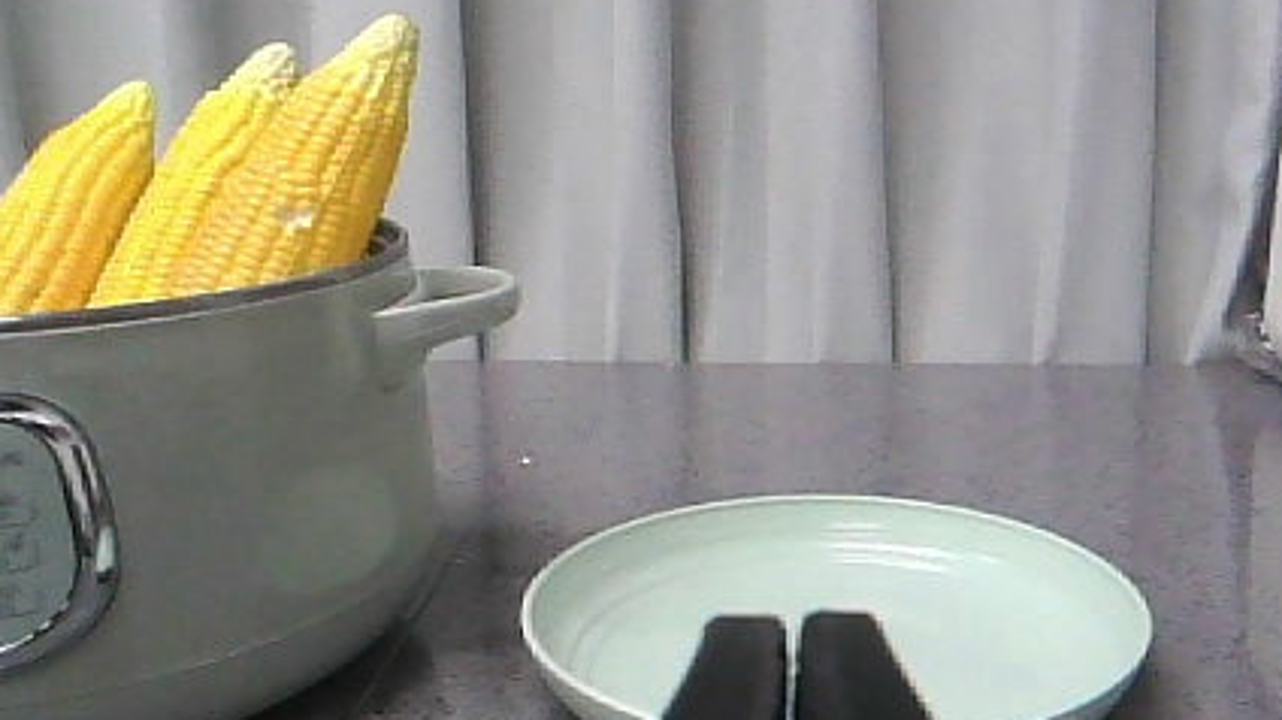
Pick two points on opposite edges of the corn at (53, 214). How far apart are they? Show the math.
Real span: about 4.1 cm
Opposite edges: (11, 185), (108, 253)
Apparent span = sqrt((108 - 11)^2 + (253 - 185)^2) = 118 px
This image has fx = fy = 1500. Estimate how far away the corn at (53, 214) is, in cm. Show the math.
Depth = focal length * real span / apparent span = 1500 * 4.1 / 118 = 52.1 cm
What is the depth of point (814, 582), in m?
0.548
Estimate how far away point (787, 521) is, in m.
0.577
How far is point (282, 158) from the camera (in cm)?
48.3
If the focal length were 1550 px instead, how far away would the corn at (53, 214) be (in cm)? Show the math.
Depth = focal length * real span / apparent span = 1550 * 4.1 / 118 = 53.9 cm
